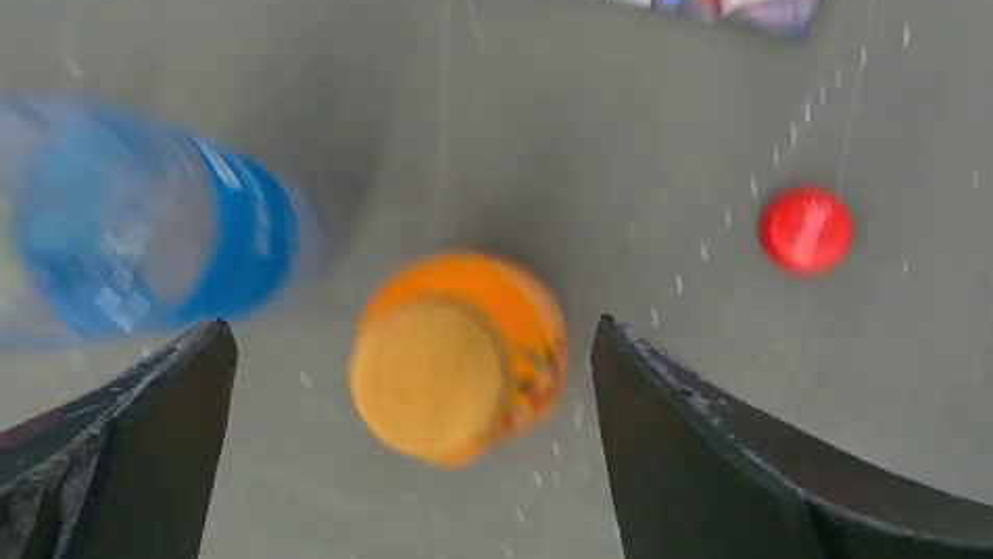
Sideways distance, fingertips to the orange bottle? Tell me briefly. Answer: Around 10 mm to the right.
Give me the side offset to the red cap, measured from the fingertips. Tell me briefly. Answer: 135 mm to the right.
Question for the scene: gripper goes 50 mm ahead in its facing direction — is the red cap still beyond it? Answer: yes
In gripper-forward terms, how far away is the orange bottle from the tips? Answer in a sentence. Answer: It's 22 mm.
